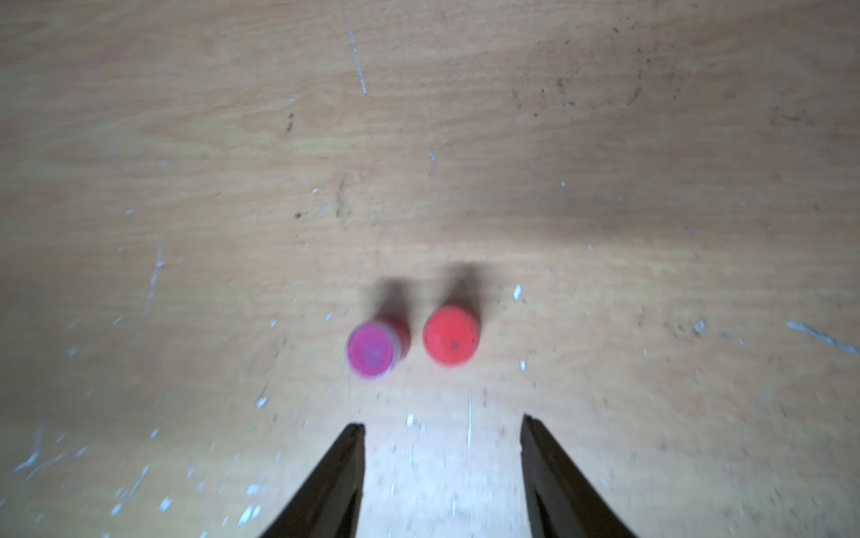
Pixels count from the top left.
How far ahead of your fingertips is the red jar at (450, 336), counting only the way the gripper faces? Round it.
Roughly 7 cm.
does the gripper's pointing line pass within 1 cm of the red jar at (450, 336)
No.
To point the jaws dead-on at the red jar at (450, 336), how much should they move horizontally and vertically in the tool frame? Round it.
Right 1 cm; down 2 cm.
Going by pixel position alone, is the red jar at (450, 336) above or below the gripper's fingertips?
Above.
